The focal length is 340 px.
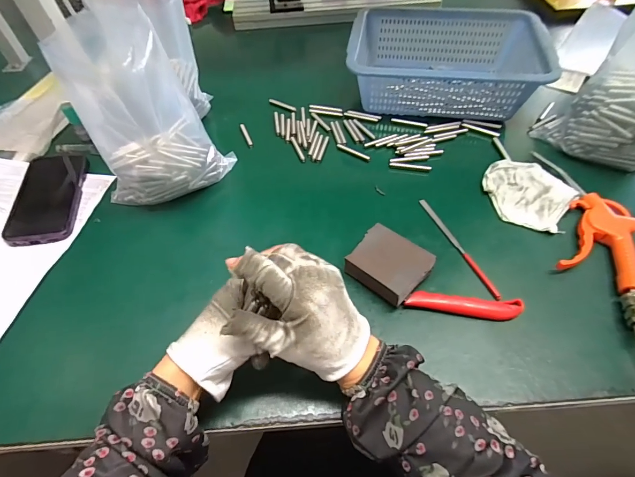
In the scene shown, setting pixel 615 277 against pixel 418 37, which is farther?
pixel 418 37

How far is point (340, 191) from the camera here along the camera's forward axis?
496 millimetres

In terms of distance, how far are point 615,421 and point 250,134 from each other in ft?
3.96

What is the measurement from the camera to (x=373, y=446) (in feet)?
0.89

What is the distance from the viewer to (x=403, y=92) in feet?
2.07

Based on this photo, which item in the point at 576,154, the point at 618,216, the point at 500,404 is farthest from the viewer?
the point at 576,154

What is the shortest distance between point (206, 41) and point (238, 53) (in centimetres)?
8.0

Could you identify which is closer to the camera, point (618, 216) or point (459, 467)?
point (459, 467)

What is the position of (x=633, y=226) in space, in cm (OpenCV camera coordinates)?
(37.2, -1.4, 41.4)

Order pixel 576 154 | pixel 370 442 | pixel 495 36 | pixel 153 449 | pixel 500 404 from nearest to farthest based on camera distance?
pixel 153 449 → pixel 370 442 → pixel 500 404 → pixel 576 154 → pixel 495 36

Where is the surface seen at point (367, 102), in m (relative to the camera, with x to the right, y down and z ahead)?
(0.082, -0.228, 0.580)

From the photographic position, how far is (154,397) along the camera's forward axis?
0.26 m

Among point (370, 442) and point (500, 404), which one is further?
point (500, 404)

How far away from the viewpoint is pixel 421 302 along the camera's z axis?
0.37m

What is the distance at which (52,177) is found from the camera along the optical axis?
0.54m

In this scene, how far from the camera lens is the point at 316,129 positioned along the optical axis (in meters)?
0.57

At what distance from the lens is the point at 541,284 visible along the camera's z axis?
39.5cm

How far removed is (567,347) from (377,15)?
617mm

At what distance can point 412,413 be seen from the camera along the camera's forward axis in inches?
10.53

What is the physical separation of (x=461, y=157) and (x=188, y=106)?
39.5cm

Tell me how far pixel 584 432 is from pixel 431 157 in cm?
106.7

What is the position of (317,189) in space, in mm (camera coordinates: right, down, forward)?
(0, -70, 501)

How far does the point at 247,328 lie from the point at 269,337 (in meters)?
0.02
